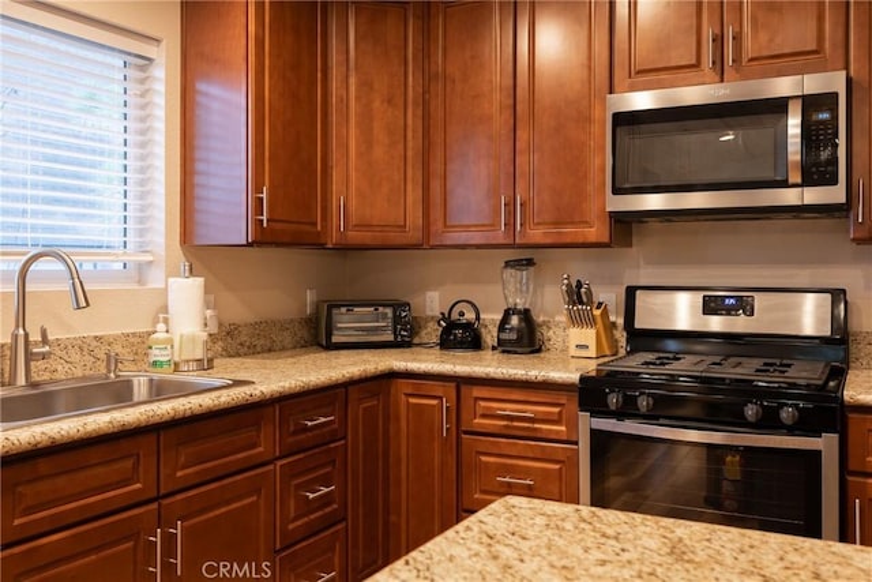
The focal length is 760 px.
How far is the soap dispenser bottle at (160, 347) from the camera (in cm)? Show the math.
Edges: (160, 314), (160, 372)
Physical size: about 18.4 cm
Size in the image = 372 - 314 = 58 px
Depth = focal length * physical size / size in the image = 760 * 18.4 / 58 = 241.1 cm
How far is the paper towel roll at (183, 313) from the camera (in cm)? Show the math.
Edges: (172, 277), (175, 343)
Physical size: about 22.2 cm
Size in the image = sqrt((175 - 172)^2 + (343 - 277)^2) = 66 px
Depth = focal length * physical size / size in the image = 760 * 22.2 / 66 = 255.6 cm
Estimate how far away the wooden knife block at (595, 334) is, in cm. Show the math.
Edges: (597, 302), (597, 358)
Physical size: about 21.1 cm
Size in the image = 358 - 302 = 56 px
Depth = focal length * physical size / size in the image = 760 * 21.1 / 56 = 286.4 cm
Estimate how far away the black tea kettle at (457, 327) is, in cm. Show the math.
Edges: (462, 299), (462, 350)
Physical size: about 21.1 cm
Size in the image = 350 - 299 = 51 px
Depth = focal length * physical size / size in the image = 760 * 21.1 / 51 = 314.4 cm
